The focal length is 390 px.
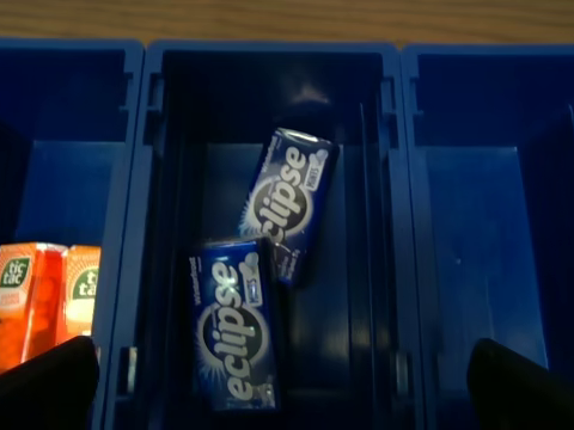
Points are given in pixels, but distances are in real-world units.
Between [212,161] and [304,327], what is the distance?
0.337ft

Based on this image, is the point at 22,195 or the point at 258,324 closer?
the point at 258,324

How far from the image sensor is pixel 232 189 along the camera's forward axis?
8.47 inches

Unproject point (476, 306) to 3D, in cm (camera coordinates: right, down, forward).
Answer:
(10.0, 4.8, 20.5)

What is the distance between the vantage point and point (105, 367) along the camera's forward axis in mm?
120

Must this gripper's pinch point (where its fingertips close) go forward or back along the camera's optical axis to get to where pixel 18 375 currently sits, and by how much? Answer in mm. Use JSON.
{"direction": "back", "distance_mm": 27}

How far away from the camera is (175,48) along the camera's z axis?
0.153 metres

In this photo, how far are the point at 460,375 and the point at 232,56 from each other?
0.185m

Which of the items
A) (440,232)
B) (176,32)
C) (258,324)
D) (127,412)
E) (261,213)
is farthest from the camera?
(176,32)

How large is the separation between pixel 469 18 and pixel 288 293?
217mm

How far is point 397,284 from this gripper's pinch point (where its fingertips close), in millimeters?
48

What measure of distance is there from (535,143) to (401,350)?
0.155 metres

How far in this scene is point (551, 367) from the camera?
193 mm

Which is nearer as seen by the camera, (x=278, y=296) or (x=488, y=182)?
(x=278, y=296)

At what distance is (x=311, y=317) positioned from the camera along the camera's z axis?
199 mm

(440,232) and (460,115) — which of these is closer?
(460,115)

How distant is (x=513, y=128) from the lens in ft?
0.676

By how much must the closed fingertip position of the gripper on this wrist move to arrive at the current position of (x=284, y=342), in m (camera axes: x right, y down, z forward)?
(-0.001, 0.028, 0.083)

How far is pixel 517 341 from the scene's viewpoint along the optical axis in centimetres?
19.9

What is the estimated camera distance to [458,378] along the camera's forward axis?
0.639 feet

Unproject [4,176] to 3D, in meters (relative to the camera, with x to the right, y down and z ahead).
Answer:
(-0.141, -0.019, 0.194)

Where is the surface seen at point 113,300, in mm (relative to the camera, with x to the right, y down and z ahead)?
(-56, 27, 125)

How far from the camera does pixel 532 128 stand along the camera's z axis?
0.206m

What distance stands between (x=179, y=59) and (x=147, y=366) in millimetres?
118

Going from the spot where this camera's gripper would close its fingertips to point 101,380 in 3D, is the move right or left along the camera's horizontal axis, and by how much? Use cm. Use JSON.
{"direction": "left", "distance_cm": 5.7}

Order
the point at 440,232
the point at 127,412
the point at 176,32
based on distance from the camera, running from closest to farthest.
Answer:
the point at 127,412
the point at 440,232
the point at 176,32

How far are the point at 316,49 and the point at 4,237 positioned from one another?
175 millimetres
